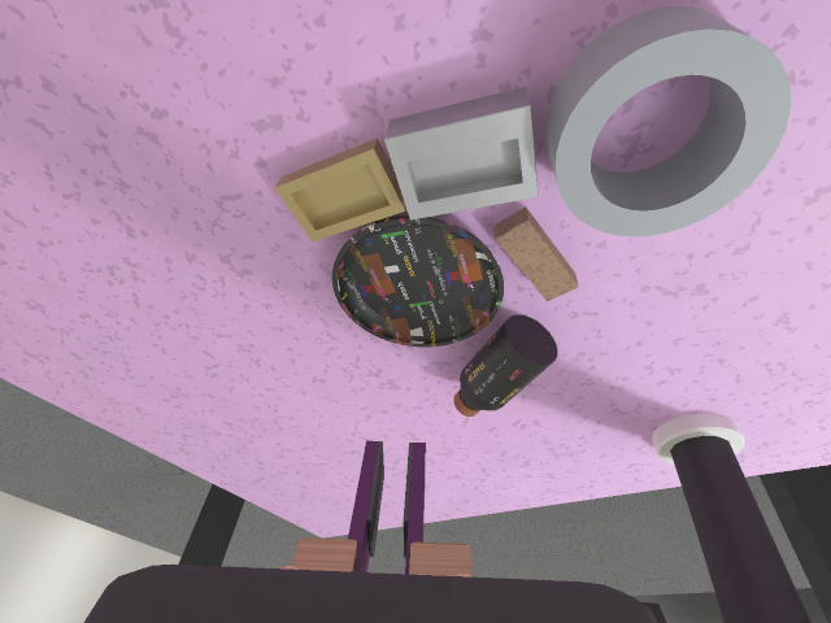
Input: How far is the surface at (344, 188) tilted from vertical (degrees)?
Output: Around 90°.
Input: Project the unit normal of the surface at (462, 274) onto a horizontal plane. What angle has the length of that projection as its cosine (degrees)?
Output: Around 90°.
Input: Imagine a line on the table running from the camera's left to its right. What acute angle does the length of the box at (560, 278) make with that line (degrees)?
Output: Around 50°.
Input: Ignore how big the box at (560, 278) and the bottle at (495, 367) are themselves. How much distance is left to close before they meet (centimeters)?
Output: Around 3.7 centimeters.
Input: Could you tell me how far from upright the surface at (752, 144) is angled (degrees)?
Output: Around 90°.
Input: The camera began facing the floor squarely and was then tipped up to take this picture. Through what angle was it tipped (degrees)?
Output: Around 45°.
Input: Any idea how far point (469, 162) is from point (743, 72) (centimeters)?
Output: Around 14.5 centimeters.
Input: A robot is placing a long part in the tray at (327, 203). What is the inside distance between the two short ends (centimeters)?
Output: Around 6.5 centimeters.
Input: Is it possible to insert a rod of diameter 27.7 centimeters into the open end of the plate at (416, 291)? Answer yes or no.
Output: No.
